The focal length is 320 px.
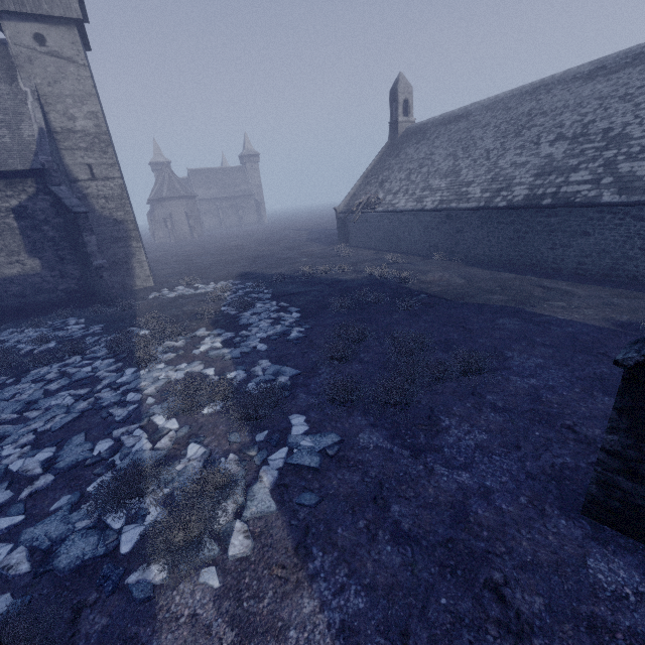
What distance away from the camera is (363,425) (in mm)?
6172

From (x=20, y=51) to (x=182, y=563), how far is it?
23.9 m

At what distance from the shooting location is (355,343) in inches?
377

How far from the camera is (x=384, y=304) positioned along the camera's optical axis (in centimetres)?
1264

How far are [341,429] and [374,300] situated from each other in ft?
24.7

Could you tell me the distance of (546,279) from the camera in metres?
13.4

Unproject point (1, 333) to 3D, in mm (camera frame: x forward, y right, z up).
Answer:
(14453, -14385, -474)

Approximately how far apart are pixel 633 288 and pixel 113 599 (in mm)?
16049

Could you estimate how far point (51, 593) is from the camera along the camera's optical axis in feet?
12.9

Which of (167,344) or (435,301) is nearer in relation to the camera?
(167,344)

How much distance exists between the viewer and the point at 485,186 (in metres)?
17.0

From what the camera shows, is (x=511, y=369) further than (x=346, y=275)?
No

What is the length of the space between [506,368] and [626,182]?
10.1 metres

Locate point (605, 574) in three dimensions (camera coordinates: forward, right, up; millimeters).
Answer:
(3498, 3066, -2738)

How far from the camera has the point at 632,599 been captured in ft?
10.8

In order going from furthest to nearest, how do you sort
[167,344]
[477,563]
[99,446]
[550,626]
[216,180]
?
1. [216,180]
2. [167,344]
3. [99,446]
4. [477,563]
5. [550,626]

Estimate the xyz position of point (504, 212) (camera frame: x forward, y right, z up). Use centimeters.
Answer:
(1562, 881, 534)

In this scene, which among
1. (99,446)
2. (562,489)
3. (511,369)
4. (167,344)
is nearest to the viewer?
(562,489)

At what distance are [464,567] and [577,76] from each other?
23328 mm

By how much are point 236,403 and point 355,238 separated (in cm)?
2336

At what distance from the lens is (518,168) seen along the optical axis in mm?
15945

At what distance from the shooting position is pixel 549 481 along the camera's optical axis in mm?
4633
